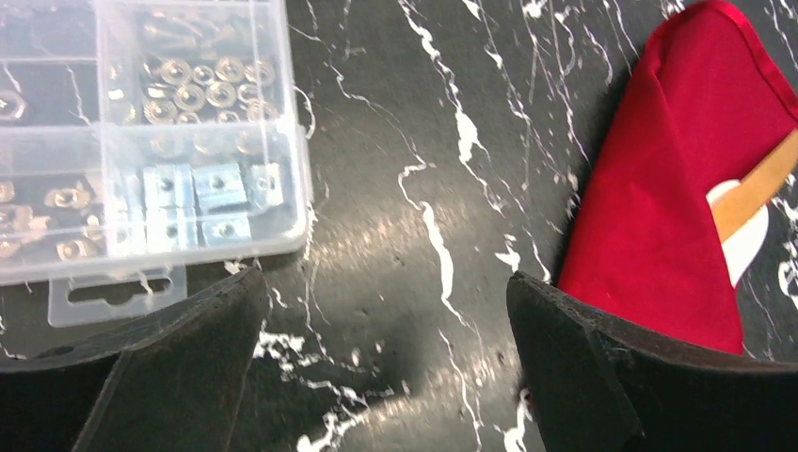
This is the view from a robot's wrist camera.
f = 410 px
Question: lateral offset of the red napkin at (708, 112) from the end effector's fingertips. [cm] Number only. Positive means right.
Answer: 18.6

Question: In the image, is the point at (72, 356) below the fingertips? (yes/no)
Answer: Yes

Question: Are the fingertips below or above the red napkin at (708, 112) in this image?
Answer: Below

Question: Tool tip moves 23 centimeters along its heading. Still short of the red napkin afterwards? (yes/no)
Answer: No

